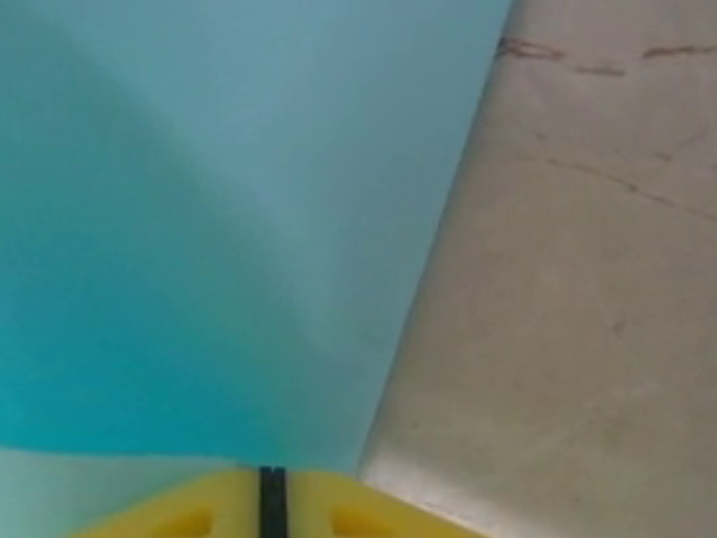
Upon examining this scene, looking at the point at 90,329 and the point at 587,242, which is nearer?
the point at 587,242

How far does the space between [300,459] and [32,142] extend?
0.152ft

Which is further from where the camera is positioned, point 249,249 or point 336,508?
point 249,249

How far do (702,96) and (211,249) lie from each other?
0.167 feet

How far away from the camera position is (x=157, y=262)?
0.361 ft

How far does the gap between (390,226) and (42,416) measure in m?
0.052

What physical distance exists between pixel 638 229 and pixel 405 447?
34 mm

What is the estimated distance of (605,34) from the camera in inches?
3.45

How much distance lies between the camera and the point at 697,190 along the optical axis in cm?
9.0

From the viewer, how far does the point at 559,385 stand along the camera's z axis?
0.328ft

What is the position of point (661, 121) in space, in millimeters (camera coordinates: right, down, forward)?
(26, -13, 89)

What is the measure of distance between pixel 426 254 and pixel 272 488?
0.090 feet

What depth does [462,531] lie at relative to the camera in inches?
3.17

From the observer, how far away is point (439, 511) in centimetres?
10.9

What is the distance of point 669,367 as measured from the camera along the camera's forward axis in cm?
9.6

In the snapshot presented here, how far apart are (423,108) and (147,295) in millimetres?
39

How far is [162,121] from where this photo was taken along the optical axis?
4.12 inches

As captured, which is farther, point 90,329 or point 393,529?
point 90,329

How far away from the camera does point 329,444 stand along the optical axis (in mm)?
111

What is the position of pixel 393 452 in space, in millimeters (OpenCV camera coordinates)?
(3, 19, 109)

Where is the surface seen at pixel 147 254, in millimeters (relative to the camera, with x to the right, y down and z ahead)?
(-23, -2, 110)
